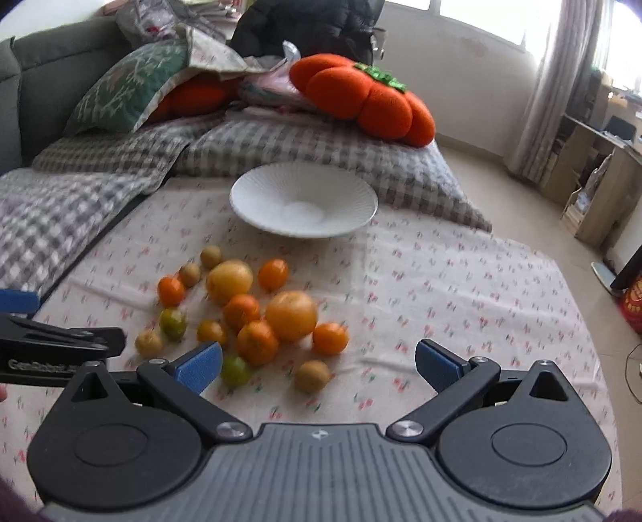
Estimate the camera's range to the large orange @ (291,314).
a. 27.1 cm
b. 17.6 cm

a. 27.1 cm

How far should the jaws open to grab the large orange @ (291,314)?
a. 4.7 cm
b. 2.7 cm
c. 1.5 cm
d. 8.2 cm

a. 4.7 cm

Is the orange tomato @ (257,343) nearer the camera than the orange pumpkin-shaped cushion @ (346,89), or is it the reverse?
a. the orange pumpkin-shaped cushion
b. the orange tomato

b. the orange tomato

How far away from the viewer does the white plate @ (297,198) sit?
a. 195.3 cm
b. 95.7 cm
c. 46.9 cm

c. 46.9 cm

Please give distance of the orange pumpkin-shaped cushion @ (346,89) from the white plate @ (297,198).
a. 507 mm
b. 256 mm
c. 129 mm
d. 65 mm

b. 256 mm

